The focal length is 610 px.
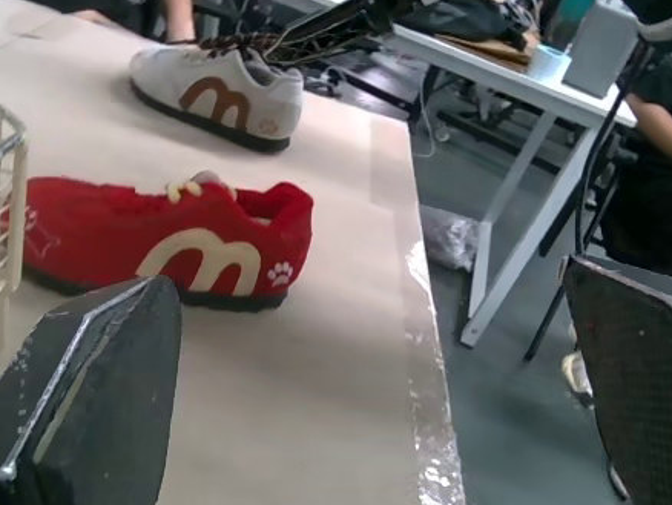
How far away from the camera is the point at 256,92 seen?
48.1cm

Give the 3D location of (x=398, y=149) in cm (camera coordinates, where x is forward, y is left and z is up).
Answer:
(60.1, -6.1, 10.1)

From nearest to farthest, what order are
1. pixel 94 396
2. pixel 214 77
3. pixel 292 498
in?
pixel 94 396, pixel 292 498, pixel 214 77

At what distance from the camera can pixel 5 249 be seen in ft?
0.876

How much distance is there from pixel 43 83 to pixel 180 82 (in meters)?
0.108

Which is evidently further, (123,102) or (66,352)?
(123,102)

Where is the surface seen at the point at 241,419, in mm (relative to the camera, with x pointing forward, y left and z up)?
(268, 42, -74)

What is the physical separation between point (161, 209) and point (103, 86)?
0.869 ft

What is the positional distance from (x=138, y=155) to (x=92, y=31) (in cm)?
24.2

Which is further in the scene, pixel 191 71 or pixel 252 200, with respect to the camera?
pixel 191 71

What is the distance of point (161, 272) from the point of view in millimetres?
297

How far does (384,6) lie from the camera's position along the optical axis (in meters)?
0.370

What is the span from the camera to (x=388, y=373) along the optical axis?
0.327m

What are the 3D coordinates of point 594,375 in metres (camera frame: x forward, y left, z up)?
(0.092, -0.039, -0.018)

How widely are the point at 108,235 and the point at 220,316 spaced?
0.234 feet

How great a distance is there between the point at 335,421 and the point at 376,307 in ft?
0.327

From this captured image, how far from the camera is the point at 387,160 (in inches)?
22.39

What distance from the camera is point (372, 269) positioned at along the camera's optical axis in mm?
404

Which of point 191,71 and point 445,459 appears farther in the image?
point 191,71

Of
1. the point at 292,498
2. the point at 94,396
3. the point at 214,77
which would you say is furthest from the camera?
the point at 214,77

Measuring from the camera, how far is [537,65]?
4.341ft

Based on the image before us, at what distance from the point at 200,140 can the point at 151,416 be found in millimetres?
419

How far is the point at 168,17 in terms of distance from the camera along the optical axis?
1.268m
